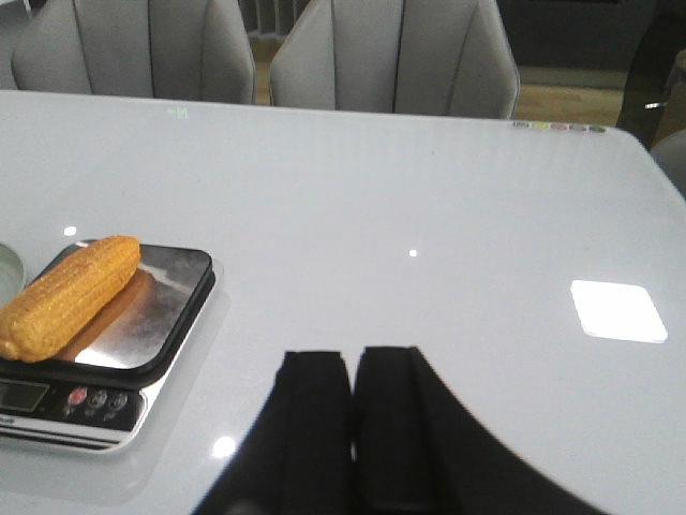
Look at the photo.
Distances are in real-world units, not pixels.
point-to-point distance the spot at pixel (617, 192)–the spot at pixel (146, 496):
24 inches
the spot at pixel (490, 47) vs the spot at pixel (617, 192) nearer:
the spot at pixel (617, 192)
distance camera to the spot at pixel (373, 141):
30 inches
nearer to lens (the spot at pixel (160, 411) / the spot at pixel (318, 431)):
the spot at pixel (318, 431)
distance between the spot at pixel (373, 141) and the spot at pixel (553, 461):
20 inches
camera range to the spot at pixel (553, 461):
14 inches
